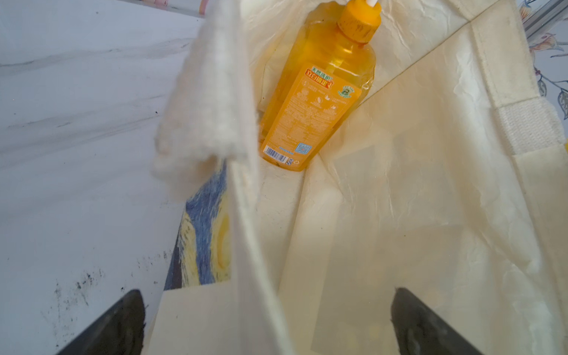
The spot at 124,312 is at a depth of 83 mm.
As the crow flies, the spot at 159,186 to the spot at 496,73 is 348 mm.
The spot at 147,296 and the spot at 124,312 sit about 214 mm from each other.
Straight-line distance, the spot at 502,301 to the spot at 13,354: 384 mm.
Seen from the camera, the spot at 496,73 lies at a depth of 195 mm.
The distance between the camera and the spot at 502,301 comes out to 181 mm.
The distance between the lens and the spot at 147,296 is 262 mm.
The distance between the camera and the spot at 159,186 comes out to 311 mm.
